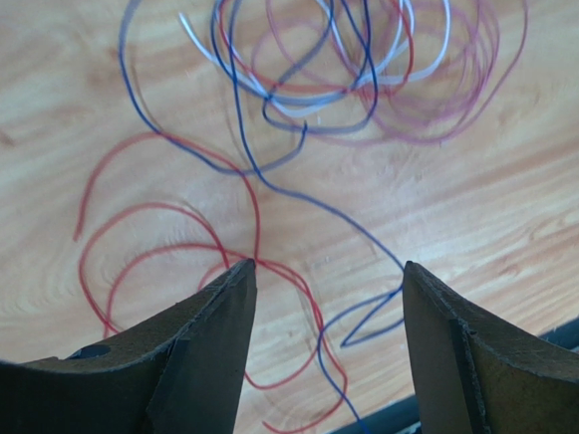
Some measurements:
Input: In this picture, how far from the camera is pixel <410, 220>?
A) 27.9 centimeters
B) 15.6 centimeters
Output: A)
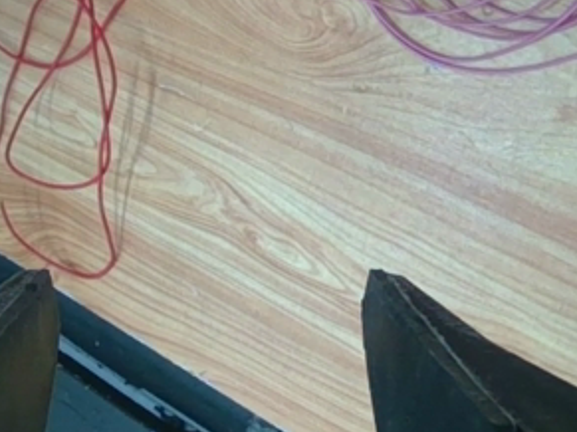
Input: In this picture, how far from the camera is pixel <66, 30>?
A) 24.8 centimeters
B) 36.4 centimeters
Output: B)
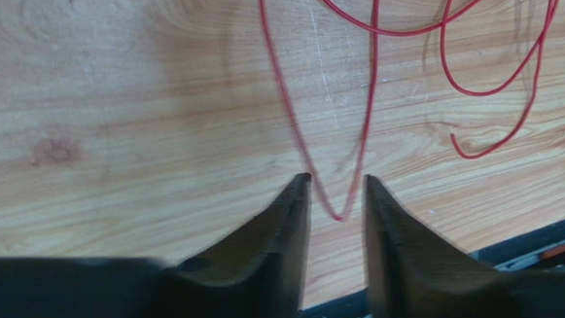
Input: In this picture, how far from the camera is pixel <337, 102>?
A) 36.0 centimeters
B) 18.6 centimeters
C) 69.5 centimeters
D) 134.2 centimeters
Output: B)
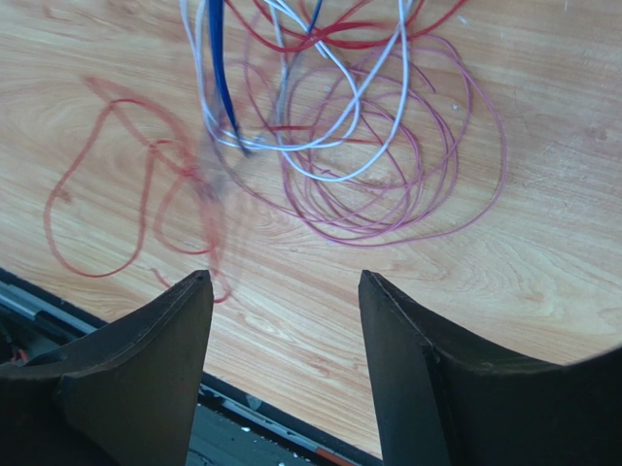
Input: In this picture, how far from the camera is pixel <592, 74>?
A) 19.4 centimeters
B) 58.9 centimeters
C) 33.8 centimeters
Output: A)
